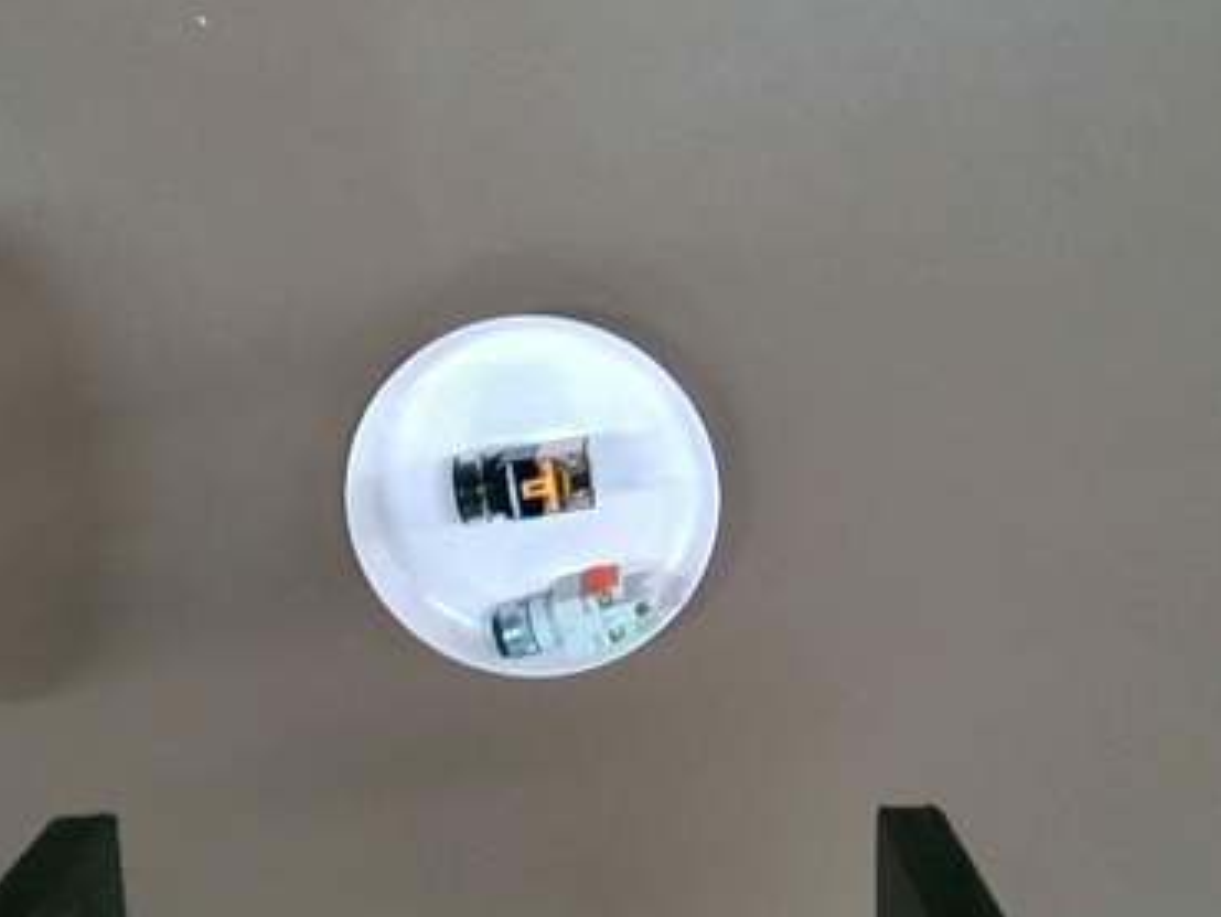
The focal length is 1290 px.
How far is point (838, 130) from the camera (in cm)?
60.6
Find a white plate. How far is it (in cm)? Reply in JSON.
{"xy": [527, 379], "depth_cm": 62.8}
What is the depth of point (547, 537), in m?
0.643
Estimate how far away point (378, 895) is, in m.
0.695
